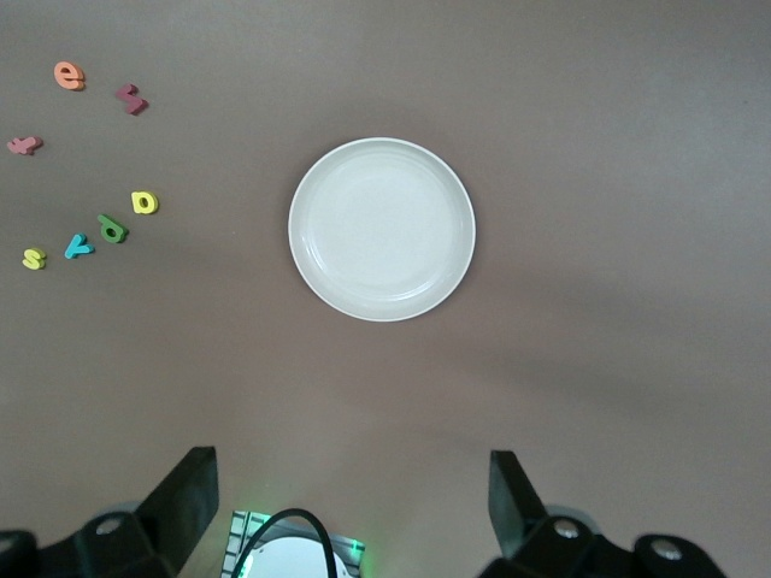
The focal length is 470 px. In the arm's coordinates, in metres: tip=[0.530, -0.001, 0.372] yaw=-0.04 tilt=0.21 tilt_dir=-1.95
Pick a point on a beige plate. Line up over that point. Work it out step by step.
Beige plate: at (382, 230)
Spot straight below the gripper: (398, 241)
Error right in the picture: about -0.018 m
Error up in the picture: about 0.011 m
Picture right, in the arm's axes = (cos(yaw), sin(yaw)) = (cos(-0.04), sin(-0.04)) = (0.999, -0.040)
Picture up, in the arm's axes = (-sin(yaw), cos(yaw)) = (0.040, 0.999)
Move = error right * picture right + error up * picture up = -0.018 * (0.999, -0.040) + 0.011 * (0.040, 0.999) = (-0.018, 0.012) m
New position = tip + move = (0.530, -0.001) + (-0.018, 0.012) = (0.512, 0.011) m
Distance to move = sqrt((-0.018)^2 + 0.012^2) = 0.022 m
Lined up to begin with (within 0.02 m)? 0.022 >= 0.02, so no
